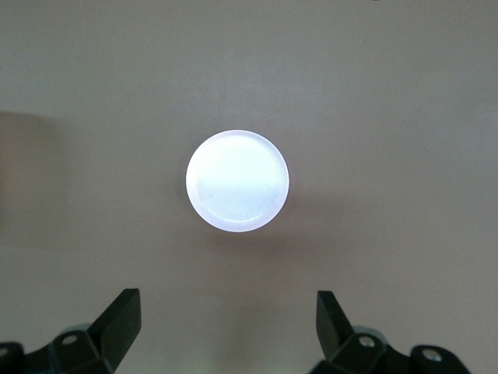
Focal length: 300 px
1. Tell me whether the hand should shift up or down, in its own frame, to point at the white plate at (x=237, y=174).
Up.
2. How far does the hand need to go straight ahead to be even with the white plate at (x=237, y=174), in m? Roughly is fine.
Roughly 0.39 metres.
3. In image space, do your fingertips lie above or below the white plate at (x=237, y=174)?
Below.
